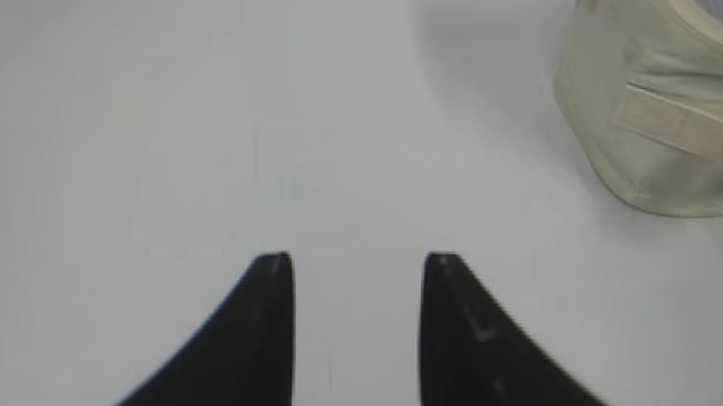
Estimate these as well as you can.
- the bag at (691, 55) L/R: right
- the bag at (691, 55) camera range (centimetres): 36.3
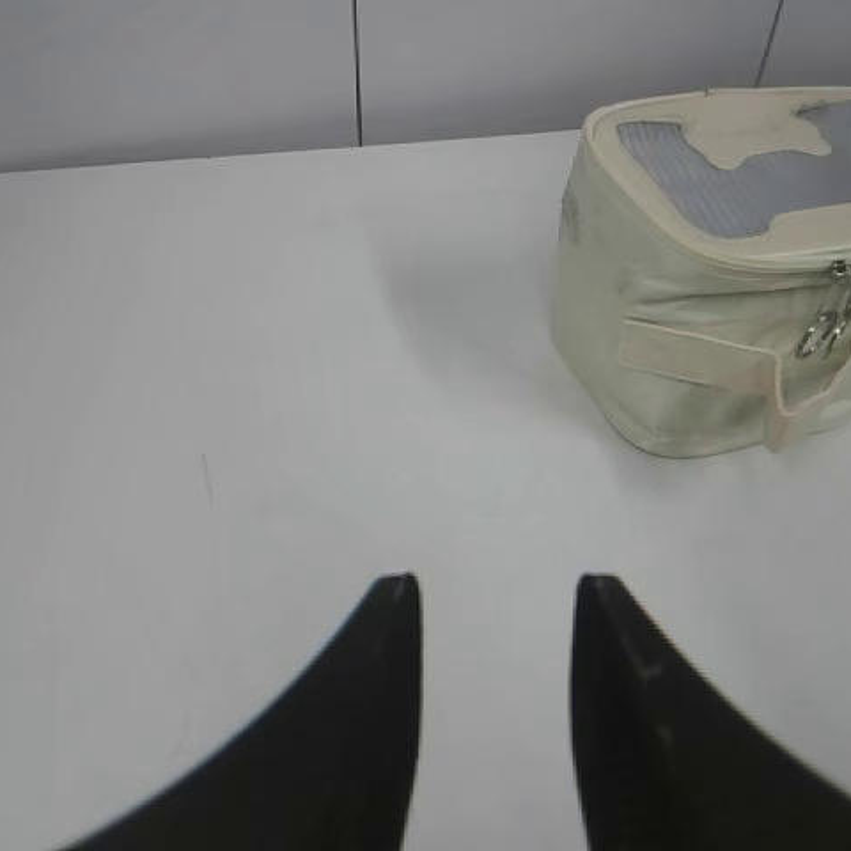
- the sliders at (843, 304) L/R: right
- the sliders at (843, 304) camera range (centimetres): 40.9
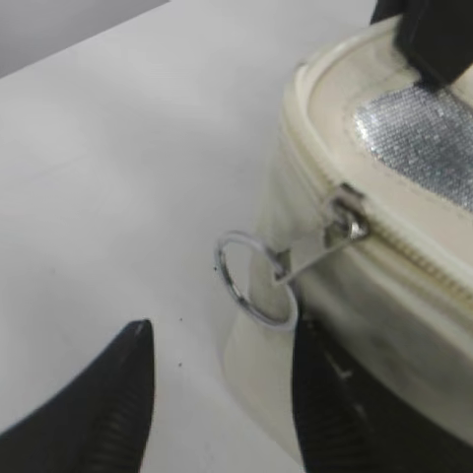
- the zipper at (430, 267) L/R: right
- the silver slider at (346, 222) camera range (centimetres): 9.6
